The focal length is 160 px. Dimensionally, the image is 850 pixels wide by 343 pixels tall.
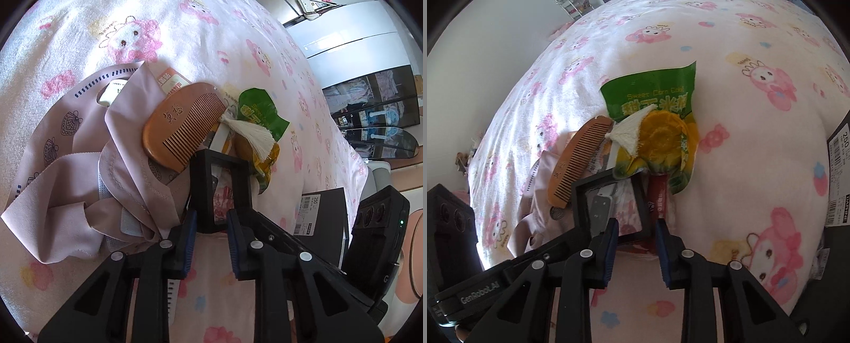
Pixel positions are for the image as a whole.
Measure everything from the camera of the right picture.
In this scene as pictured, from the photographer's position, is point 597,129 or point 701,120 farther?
point 597,129

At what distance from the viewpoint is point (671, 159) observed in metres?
0.129

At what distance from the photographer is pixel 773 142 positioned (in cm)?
10.4

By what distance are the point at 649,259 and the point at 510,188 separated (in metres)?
0.257

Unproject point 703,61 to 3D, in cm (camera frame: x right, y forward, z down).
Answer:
(8.3, 14.8, -14.6)

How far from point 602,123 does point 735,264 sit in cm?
18.5

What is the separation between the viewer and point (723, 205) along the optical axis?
11.7cm

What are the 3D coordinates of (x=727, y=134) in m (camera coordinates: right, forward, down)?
(0.082, 0.127, -0.042)

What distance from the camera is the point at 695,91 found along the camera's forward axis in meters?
0.147

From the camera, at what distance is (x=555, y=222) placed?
149mm

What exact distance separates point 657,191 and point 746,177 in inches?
3.10

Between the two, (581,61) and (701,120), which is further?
(581,61)

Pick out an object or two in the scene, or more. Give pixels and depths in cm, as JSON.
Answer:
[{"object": "red sachet", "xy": [661, 196], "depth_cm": 13.9}, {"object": "frame case", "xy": [611, 206], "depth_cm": 15.2}, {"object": "comb", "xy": [577, 163], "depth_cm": 17.0}]

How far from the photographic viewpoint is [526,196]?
0.646ft

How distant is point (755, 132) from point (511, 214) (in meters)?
0.341

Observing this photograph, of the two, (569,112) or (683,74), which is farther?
(569,112)

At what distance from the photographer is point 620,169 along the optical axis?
0.127 m

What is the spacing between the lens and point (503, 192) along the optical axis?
0.225 m
